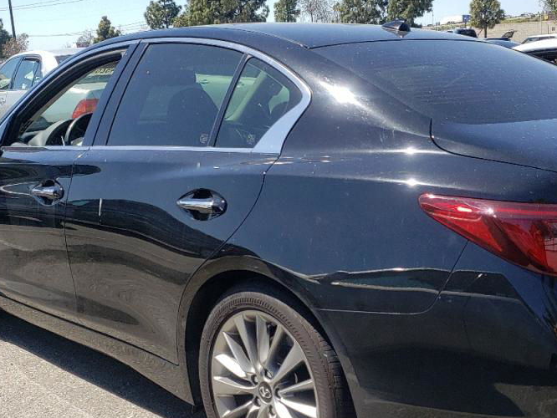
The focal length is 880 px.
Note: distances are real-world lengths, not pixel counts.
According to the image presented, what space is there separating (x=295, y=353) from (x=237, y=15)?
66652 millimetres

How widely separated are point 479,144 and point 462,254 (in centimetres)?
38

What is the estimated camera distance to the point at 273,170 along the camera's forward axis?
2921 mm

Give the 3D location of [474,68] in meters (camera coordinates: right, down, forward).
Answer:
(0.75, -0.54, 3.32)

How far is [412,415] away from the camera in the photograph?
8.15 feet

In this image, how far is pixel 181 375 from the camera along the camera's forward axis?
3.31 meters

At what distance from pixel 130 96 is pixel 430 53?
4.22 ft

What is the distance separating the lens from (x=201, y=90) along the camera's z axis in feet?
11.5

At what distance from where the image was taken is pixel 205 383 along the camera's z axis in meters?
3.18

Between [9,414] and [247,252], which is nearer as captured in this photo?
[247,252]

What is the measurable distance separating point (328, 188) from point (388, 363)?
575 millimetres

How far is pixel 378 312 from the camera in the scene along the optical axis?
2479 millimetres

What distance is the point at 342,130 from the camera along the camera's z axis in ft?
9.28

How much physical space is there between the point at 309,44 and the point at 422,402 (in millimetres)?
1453

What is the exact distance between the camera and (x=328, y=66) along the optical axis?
3073mm

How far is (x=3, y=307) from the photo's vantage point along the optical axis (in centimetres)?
457

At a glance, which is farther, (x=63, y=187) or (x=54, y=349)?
(x=54, y=349)

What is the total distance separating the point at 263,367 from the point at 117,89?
156cm

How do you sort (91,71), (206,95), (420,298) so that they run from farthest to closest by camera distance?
(91,71)
(206,95)
(420,298)

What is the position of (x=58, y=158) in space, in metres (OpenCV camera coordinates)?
(-0.97, -0.22, 3.98)

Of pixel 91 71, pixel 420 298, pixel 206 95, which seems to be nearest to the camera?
pixel 420 298

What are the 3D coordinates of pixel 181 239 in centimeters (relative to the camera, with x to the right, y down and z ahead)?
(-34, 11, 315)

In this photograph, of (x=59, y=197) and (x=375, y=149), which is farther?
(x=59, y=197)
